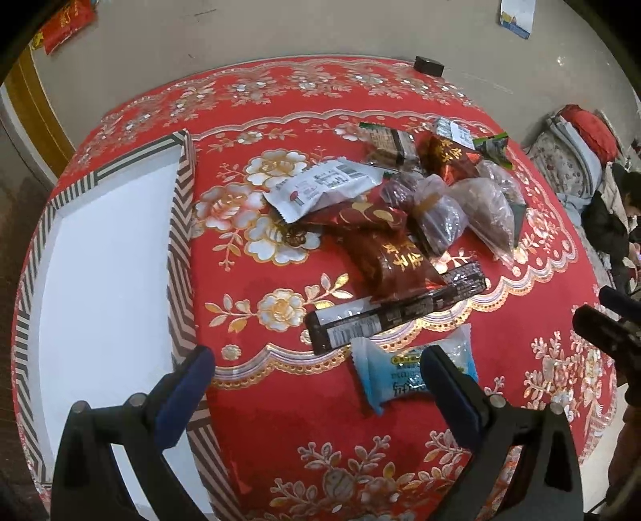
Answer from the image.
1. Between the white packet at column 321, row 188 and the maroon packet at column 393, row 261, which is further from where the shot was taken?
the white packet
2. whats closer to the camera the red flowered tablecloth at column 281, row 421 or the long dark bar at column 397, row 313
the red flowered tablecloth
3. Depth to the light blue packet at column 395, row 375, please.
roughly 118 mm
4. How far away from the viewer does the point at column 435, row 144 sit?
roughly 193 mm
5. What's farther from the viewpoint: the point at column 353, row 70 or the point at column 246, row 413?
the point at column 353, row 70
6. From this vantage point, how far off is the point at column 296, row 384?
roughly 138 mm
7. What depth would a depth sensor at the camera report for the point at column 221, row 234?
roughly 179 mm
